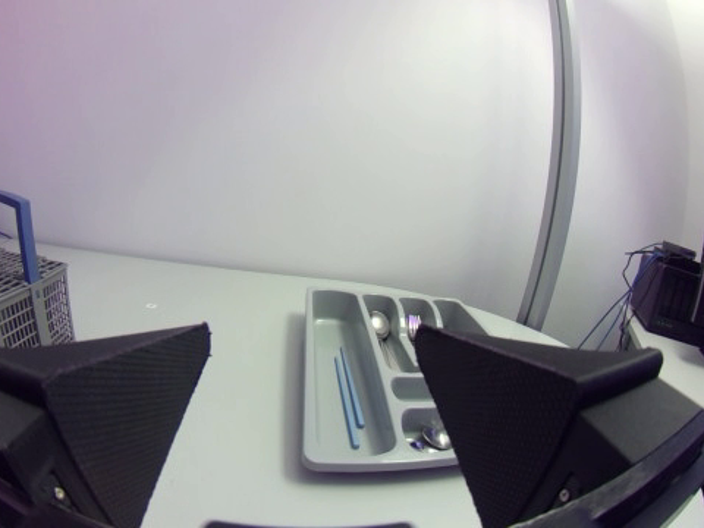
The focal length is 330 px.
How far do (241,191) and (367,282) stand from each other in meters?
0.388

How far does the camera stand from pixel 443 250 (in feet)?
2.849

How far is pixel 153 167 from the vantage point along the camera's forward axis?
688mm

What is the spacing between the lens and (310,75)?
0.691 meters

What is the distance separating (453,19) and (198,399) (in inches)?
39.19

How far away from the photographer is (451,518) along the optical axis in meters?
0.215

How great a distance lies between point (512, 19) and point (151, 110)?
1.044 m

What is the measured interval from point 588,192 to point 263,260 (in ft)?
3.383

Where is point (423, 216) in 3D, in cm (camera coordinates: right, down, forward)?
(18.3, -12.0, 83.3)

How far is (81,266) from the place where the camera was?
58.7 centimetres

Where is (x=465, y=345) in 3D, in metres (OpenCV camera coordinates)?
(0.029, 0.020, 0.079)

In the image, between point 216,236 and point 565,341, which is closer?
point 216,236

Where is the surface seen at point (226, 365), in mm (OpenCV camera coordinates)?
(-159, 134, 395)

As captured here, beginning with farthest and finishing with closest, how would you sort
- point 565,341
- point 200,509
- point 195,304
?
point 565,341
point 195,304
point 200,509

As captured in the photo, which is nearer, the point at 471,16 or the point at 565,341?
the point at 471,16

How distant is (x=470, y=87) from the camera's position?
2.476 ft

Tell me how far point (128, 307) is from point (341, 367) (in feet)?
1.221

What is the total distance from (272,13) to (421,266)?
753mm

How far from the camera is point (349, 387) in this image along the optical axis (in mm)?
393

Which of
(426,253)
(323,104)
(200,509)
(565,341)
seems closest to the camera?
(200,509)

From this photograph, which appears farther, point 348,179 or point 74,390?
point 348,179

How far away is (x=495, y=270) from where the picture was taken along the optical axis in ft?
2.993

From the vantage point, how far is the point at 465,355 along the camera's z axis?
0.257 ft
